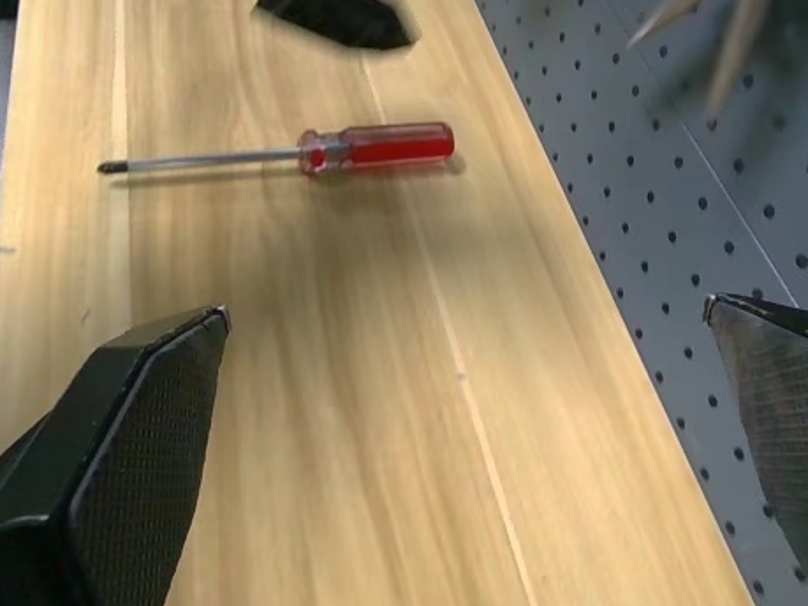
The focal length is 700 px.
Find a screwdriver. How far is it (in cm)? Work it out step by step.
Position in the image: (381, 147)
Opposite edges: (99, 171), (453, 140)
Size in the image = √((453 − 99)² + (171 − 140)²) = 355 px
Physical size ≈ 18.1 cm
Distance from the camera = focal length × physical size ÷ size in the image = 700 × 18.1 ÷ 355 = 35.7 cm
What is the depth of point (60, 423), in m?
0.070
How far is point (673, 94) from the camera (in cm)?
31.9
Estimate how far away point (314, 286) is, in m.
0.323
